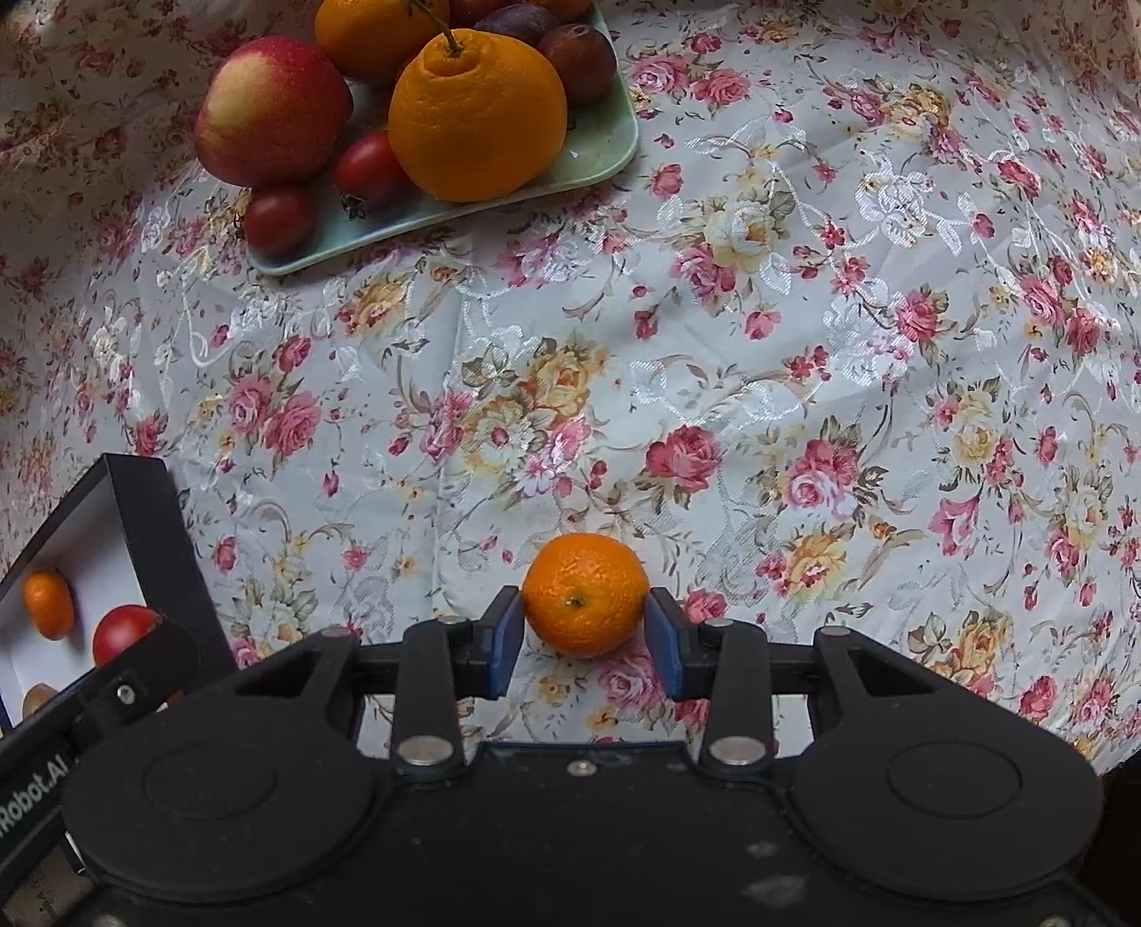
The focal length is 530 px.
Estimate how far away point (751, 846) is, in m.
0.041
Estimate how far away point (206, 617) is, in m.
0.185
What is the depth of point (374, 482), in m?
0.192
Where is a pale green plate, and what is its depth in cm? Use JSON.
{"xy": [600, 146], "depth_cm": 19.1}
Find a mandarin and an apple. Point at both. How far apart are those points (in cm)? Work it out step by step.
Mandarin: pixel (584, 587), depth ~ 13.7 cm
Apple: pixel (275, 110), depth ~ 14.8 cm
Offset across the image ~ 21.1 cm
Depth offset = 14.8 - 13.7 = 1.1 cm
Distance = sqrt(offset across the image**2 + depth offset**2) = sqrt(21.1**2 + 1.1**2) = 21.1 cm
